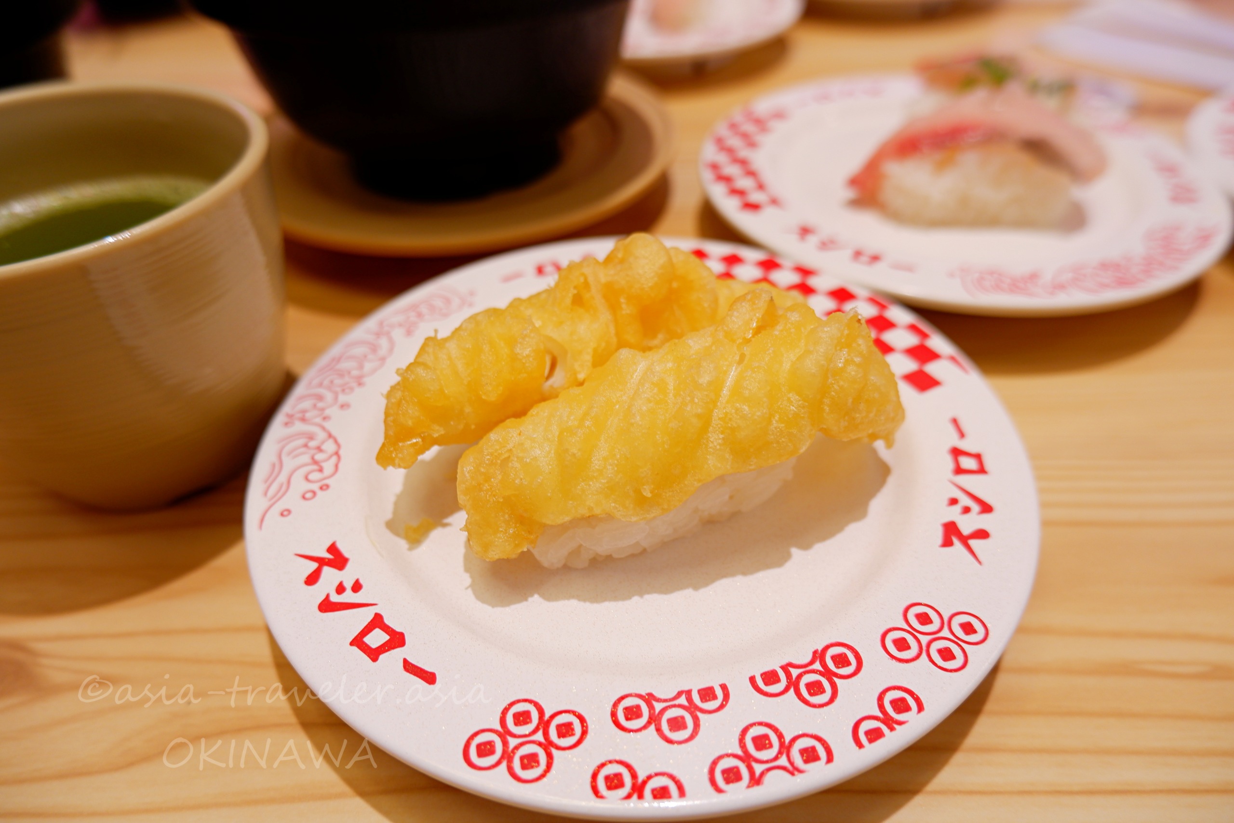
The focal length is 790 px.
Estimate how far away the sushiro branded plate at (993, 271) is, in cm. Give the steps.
Endpoints: (700, 175), (1233, 218)
Actual size ≈ 16.9 cm
Size in pixels = √((1233 − 700)² + (218 − 175)²) = 535 px
Depth = focal length × actual size ÷ size in pixels = 790 × 16.9 ÷ 535 = 25.0 cm
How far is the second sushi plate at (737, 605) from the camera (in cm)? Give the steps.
Endpoints: (243, 526), (1038, 526)
Actual size ≈ 16.7 cm
Size in pixels = 1038 − 243 = 795 px
Depth = focal length × actual size ÷ size in pixels = 790 × 16.7 ÷ 795 = 16.6 cm
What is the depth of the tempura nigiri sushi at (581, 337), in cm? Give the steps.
Endpoints: (379, 465), (744, 289)
Actual size ≈ 8.3 cm
Size in pixels = √((744 − 379)² + (465 − 289)²) = 405 px
Depth = focal length × actual size ÷ size in pixels = 790 × 8.3 ÷ 405 = 16.2 cm
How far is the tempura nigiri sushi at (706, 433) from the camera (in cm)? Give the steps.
Endpoints: (457, 495), (886, 361)
Actual size ≈ 8.3 cm
Size in pixels = √((886 − 457)² + (495 − 361)²) = 449 px
Depth = focal length × actual size ÷ size in pixels = 790 × 8.3 ÷ 449 = 14.6 cm
